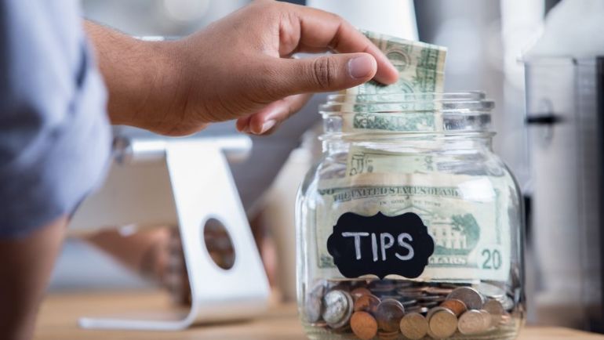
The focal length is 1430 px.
Looking at the picture, what's the actual width of the white tablet stand at 187,207, in m?
Answer: 0.172 m
Do you know how wide the coin at 337,308 is, in m?
Answer: 0.025 m
Report the depth value at the white tablet stand at 187,207. Answer in m.
Answer: 1.205 m
How far away from the viewer does the coin at 337,308 sit, in m?
Answer: 0.946 m
